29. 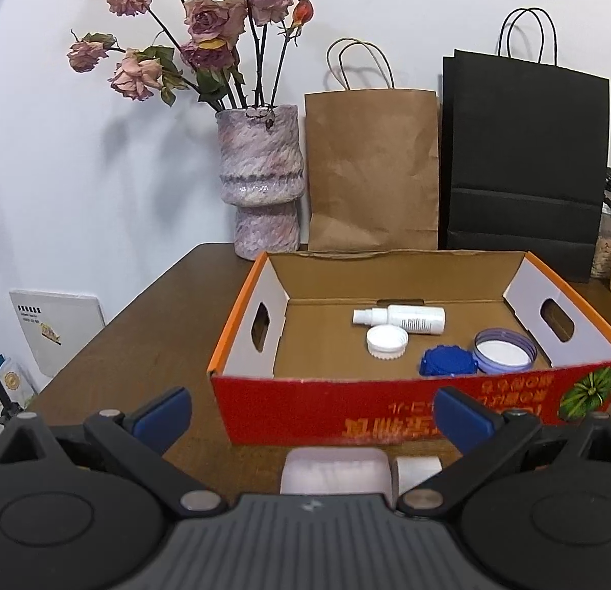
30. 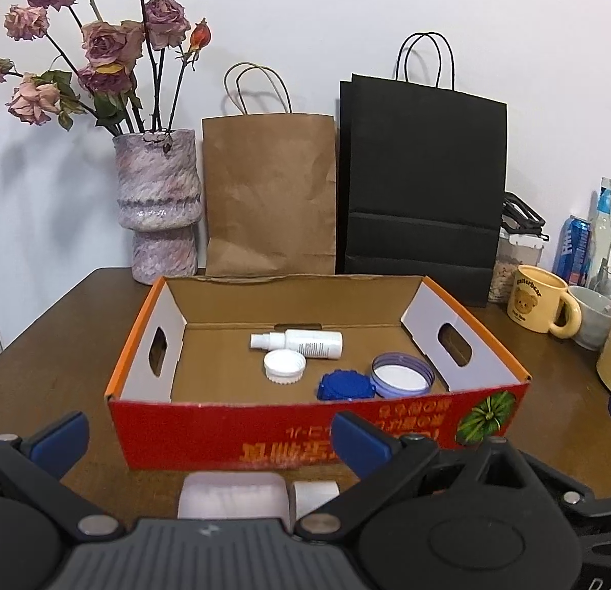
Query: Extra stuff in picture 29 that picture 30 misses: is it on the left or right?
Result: left
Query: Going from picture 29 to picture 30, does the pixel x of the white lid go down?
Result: yes
